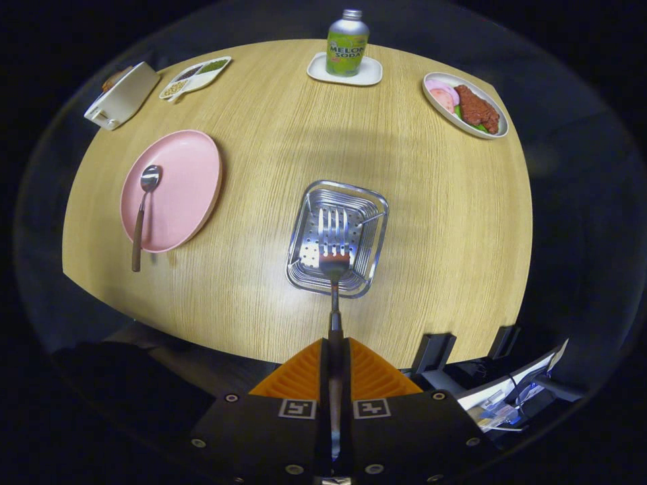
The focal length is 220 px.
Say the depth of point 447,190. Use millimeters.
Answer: Approximately 283 millimeters
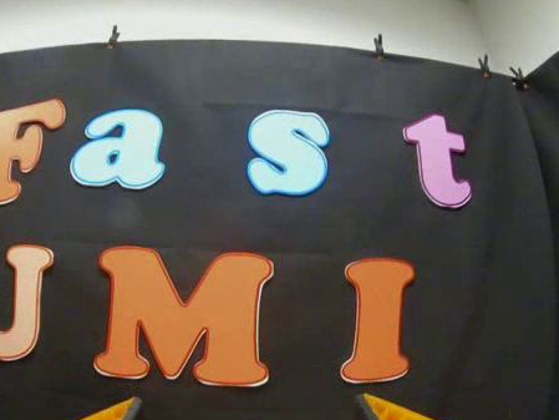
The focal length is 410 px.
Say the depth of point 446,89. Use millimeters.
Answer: Approximately 1035 millimeters
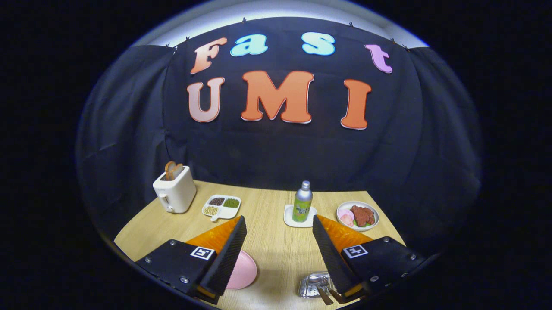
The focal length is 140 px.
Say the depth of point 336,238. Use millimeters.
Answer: Approximately 90 millimeters
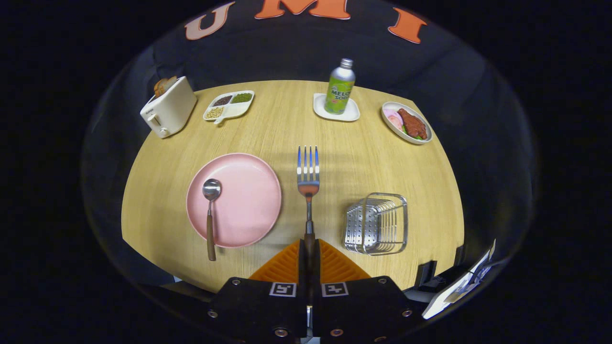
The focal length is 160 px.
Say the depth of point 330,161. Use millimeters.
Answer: Approximately 342 millimeters
